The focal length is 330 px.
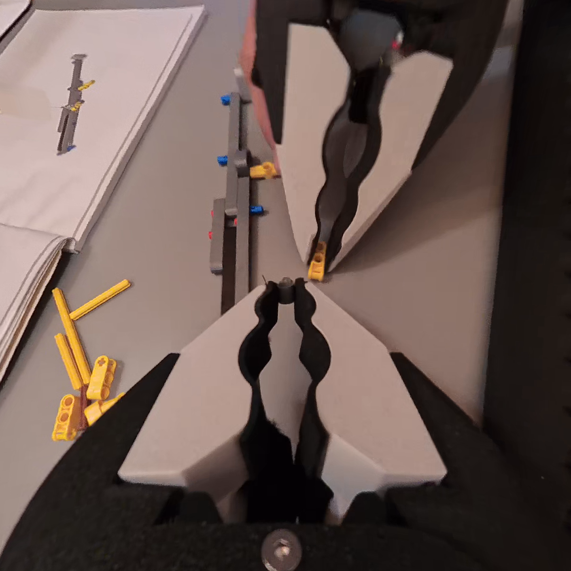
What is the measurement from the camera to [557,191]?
175 mm

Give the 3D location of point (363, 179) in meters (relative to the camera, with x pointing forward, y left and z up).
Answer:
(0.159, -0.036, 0.048)

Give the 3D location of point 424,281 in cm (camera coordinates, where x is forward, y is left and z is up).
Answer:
(18.2, -7.7, 0.1)

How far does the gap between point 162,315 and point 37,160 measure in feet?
0.60

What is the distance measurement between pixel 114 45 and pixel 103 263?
9.45 inches

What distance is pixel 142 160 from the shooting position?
10.23 inches

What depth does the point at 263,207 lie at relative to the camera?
0.22 meters

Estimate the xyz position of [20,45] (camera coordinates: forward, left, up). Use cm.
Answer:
(35.5, 26.1, 23.2)

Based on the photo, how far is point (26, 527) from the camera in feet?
0.17

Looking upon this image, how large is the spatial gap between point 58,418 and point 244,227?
14.6cm

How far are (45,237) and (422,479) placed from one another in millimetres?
250

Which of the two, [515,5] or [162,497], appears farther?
[515,5]

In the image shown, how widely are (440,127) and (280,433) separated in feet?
0.51

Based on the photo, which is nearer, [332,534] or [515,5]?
[332,534]

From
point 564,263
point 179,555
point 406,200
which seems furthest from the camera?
point 406,200

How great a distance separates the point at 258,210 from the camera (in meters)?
0.21

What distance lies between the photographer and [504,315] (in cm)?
15.6

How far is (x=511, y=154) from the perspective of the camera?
0.21m

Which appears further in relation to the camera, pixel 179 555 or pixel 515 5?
pixel 515 5

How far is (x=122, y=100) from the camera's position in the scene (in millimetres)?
292

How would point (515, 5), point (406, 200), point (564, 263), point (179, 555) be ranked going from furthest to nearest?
point (515, 5), point (406, 200), point (564, 263), point (179, 555)

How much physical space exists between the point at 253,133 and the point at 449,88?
0.15 metres

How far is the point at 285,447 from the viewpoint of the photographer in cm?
14.8
